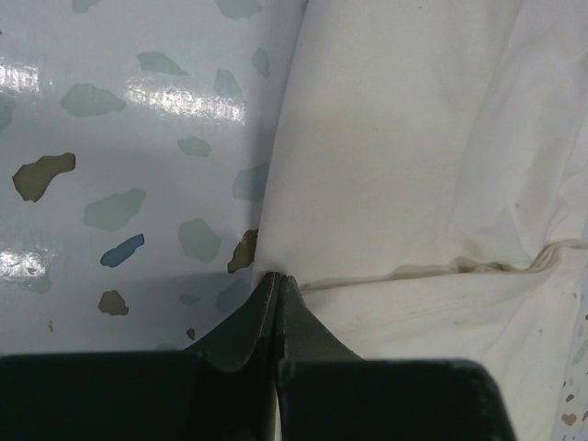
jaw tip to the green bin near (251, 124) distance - No green bin visible
